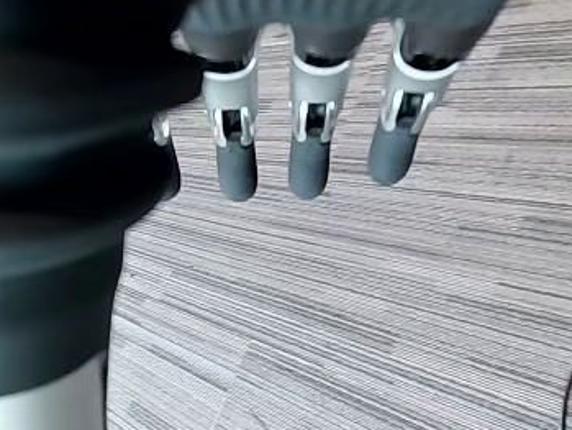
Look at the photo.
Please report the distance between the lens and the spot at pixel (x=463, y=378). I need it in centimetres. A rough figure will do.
65 centimetres or so.
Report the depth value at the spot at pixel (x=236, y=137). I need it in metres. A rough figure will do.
About 0.19 metres from the camera.
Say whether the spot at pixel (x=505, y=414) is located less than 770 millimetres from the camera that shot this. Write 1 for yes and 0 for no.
1
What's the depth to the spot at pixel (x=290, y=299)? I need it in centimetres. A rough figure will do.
Somewhere near 82 centimetres.
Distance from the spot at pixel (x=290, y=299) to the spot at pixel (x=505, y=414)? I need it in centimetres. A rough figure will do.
Looks like 33 centimetres.
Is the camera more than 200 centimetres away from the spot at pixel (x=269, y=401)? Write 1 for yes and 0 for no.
0
